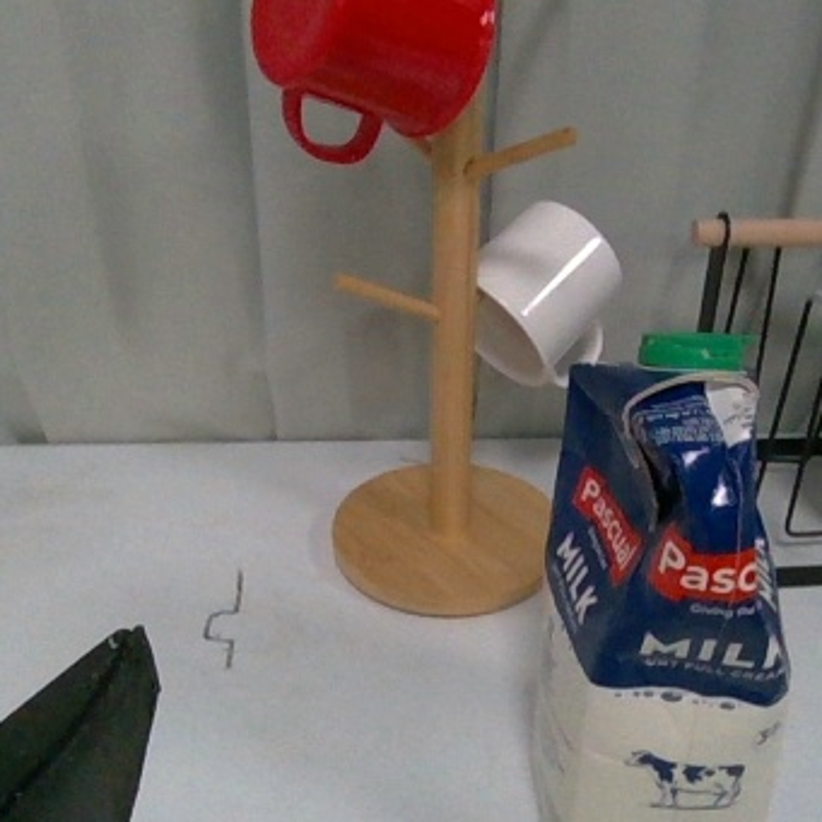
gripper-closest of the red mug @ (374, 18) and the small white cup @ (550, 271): The red mug.
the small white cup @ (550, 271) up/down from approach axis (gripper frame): Down 92 millimeters.
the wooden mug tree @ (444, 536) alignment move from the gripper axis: Left 6 millimeters; down 230 millimeters.
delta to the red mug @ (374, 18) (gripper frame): Left 32 millimeters; up 28 millimeters; forward 286 millimeters.
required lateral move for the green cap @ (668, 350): Right.
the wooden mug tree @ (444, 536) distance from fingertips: 408 millimeters.
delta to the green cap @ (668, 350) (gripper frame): Right 59 millimeters; down 52 millimeters; forward 183 millimeters.
